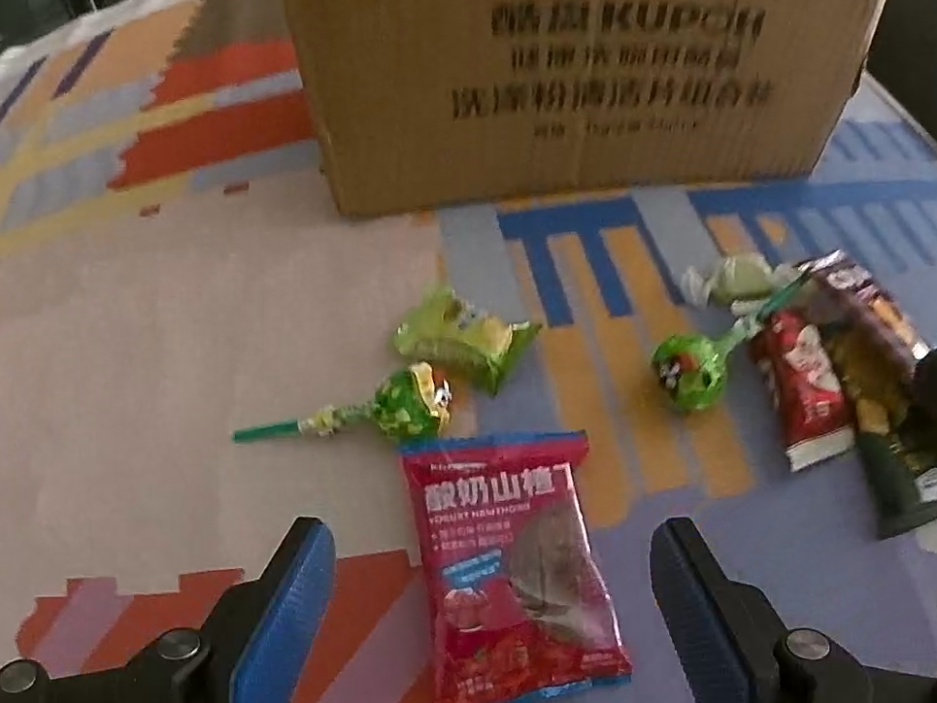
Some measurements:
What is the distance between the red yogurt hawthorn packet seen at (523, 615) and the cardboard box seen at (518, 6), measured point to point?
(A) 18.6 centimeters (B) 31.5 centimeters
(A) 18.6 centimeters
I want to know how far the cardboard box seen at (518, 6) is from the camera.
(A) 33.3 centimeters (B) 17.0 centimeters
(B) 17.0 centimeters
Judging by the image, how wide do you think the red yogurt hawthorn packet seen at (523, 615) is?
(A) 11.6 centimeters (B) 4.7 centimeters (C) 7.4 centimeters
(B) 4.7 centimeters
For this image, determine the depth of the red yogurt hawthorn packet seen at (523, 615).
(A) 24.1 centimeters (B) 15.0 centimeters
(B) 15.0 centimeters
